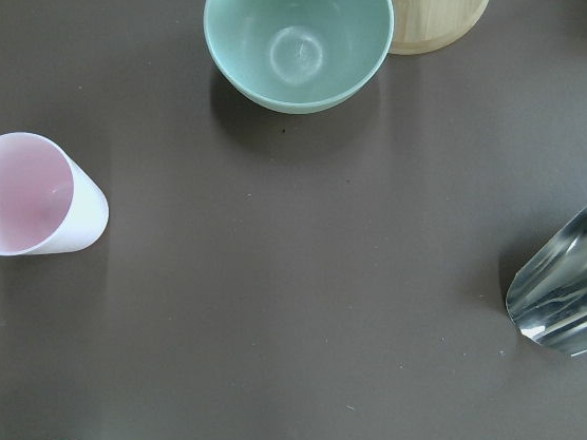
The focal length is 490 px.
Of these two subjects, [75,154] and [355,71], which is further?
[75,154]

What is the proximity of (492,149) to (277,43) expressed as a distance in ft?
0.628

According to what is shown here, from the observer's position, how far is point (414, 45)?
15.48 inches

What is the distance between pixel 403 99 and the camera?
394 mm

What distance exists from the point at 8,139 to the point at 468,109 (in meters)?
0.333

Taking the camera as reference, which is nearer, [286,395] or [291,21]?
[286,395]

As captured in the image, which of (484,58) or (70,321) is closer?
(70,321)

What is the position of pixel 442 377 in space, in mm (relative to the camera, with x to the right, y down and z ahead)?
(110, 116, 359)

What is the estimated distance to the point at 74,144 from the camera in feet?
1.278

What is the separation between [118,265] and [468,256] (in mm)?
267

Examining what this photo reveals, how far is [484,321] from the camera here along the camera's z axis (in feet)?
1.200

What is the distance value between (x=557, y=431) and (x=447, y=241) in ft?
0.516

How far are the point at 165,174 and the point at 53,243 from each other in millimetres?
106

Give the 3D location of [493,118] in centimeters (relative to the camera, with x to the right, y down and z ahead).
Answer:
(16.1, -8.1, 39.1)

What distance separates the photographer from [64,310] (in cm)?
36.8

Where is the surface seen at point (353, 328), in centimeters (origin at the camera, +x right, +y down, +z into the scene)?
(4.5, 8.1, 36.5)

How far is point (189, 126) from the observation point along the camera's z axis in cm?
39.1

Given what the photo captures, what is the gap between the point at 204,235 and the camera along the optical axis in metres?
0.377

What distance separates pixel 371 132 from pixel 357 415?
0.706ft

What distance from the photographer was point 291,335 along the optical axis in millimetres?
364

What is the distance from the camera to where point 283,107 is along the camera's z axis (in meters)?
0.336
